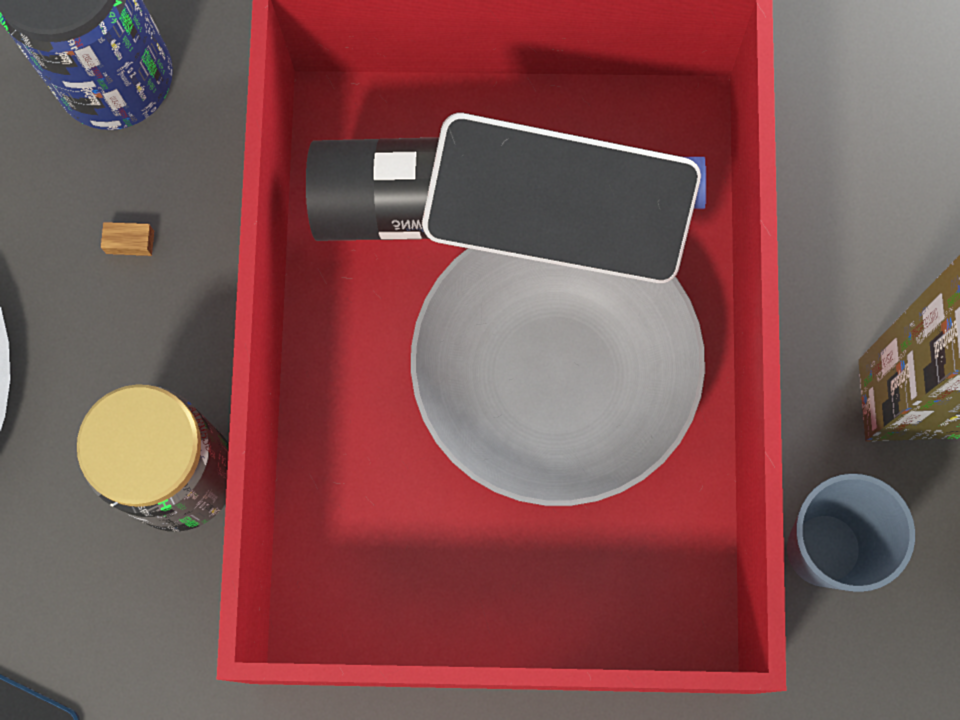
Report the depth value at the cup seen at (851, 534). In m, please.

0.986 meters

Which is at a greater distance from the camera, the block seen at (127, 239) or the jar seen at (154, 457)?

The block

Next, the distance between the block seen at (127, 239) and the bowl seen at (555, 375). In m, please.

0.282 meters

